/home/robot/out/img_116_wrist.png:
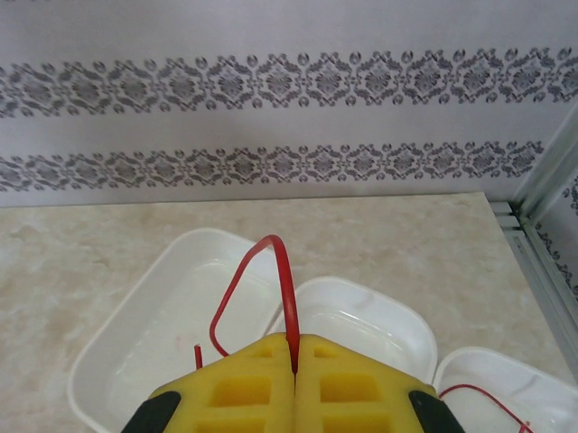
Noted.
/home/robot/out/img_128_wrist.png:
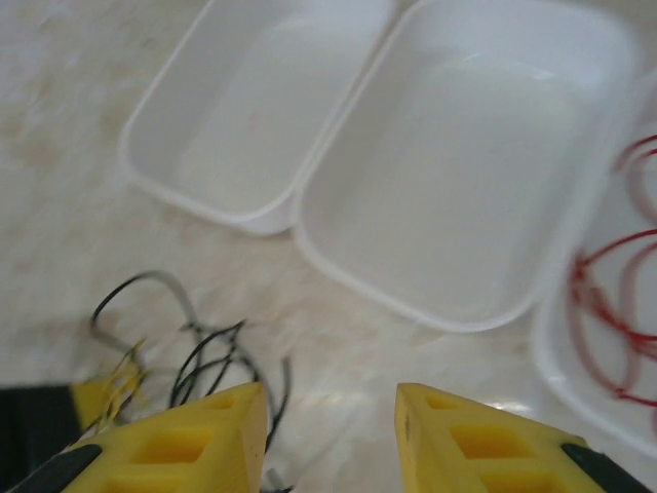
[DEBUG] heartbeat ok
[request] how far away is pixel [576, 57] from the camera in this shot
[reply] 297 mm.
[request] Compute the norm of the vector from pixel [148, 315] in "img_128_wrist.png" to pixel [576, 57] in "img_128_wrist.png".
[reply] 392 mm.
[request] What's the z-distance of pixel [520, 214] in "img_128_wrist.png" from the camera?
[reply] 300 mm.
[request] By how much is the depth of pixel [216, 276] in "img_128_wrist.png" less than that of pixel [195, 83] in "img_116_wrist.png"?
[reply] 91 mm.
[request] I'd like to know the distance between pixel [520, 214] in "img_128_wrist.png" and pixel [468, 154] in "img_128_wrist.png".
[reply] 64 mm.
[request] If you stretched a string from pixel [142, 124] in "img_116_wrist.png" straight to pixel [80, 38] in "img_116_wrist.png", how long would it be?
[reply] 116 mm.
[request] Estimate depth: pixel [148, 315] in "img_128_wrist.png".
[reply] 339 mm.
